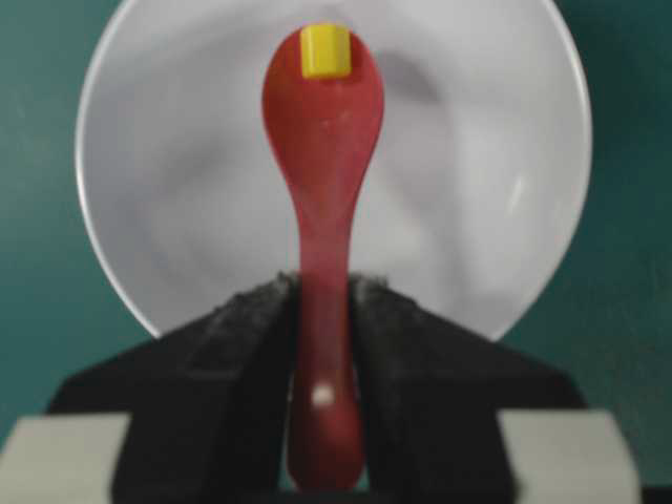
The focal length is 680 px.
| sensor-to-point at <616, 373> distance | 0.243 m |
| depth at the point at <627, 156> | 0.248 m |
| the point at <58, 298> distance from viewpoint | 0.283 m |
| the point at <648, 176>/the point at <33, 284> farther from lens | the point at <33, 284> |
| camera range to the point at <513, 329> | 0.250 m |
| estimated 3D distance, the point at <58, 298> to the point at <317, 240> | 0.167 m |
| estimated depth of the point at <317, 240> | 0.159 m |
